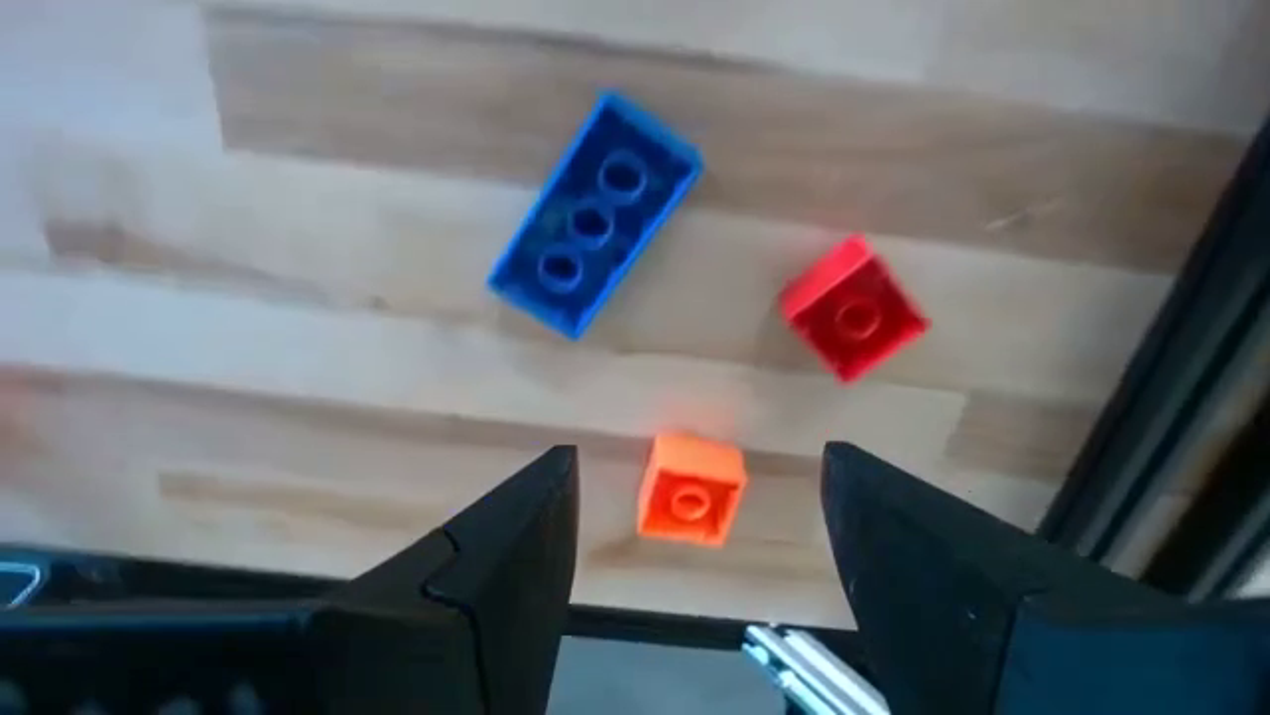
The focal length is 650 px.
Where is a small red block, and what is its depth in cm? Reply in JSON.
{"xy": [854, 310], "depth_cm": 19.5}
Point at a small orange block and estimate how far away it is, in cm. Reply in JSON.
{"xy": [693, 487], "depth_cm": 22.9}
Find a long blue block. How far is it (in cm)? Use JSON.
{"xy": [594, 211], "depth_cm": 18.3}
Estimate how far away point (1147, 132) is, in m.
0.189
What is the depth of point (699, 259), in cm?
21.0
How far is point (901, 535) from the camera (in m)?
0.079
